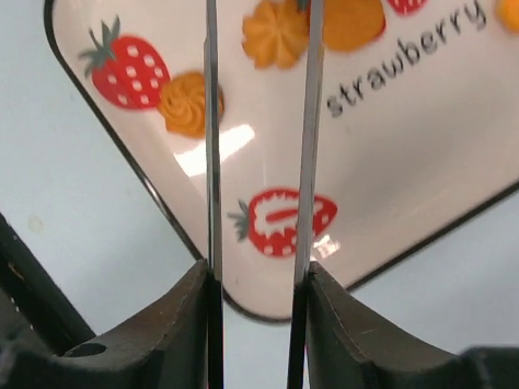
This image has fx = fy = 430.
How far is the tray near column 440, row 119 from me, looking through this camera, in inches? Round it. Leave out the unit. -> 10
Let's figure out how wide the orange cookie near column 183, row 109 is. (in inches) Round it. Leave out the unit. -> 1
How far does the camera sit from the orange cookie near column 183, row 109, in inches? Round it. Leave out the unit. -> 11
